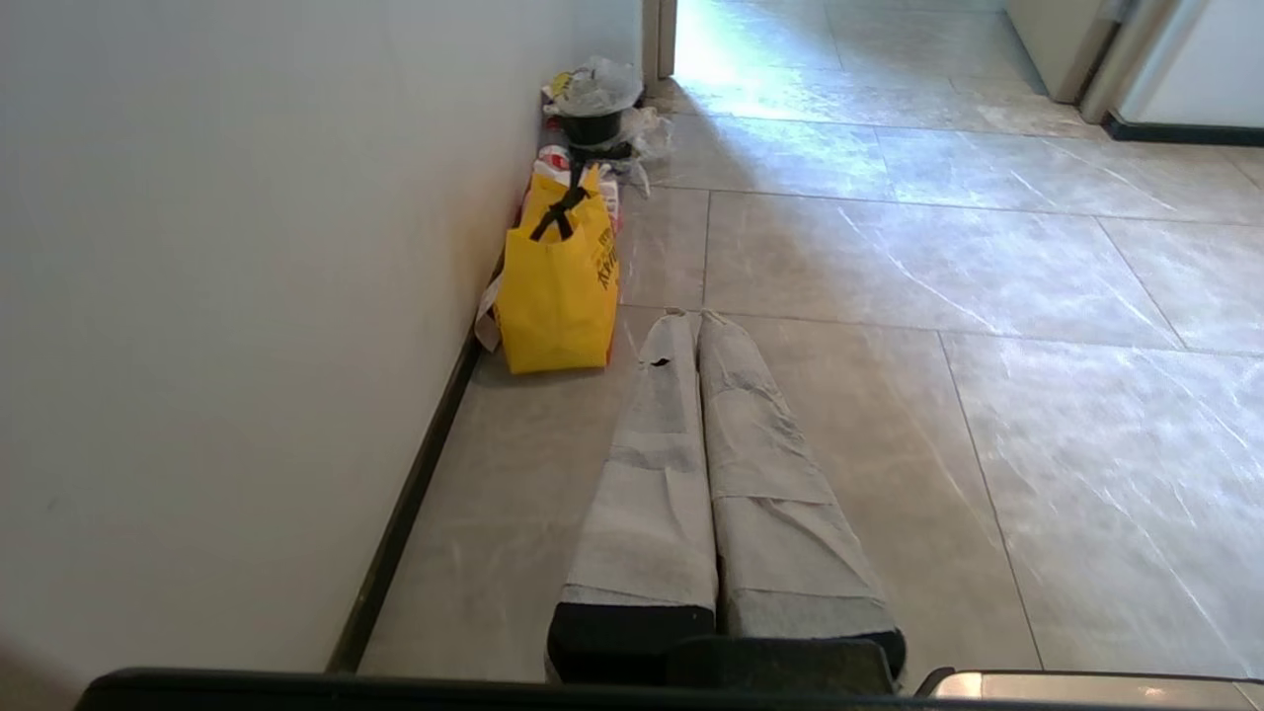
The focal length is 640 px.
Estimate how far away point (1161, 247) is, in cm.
127.7
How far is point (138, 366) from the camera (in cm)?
41.5
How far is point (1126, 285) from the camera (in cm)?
119.1
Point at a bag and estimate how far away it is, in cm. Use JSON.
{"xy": [559, 282], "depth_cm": 87.8}
